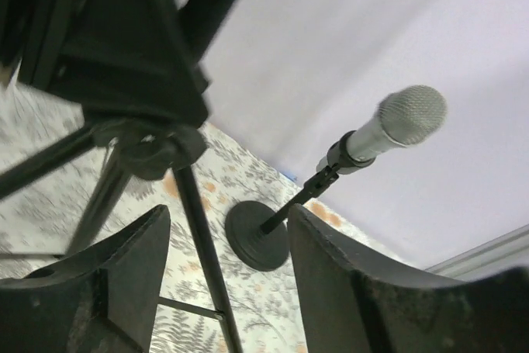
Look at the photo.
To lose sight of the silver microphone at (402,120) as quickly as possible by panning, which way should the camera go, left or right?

Left

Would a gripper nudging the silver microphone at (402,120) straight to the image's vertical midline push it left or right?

Left

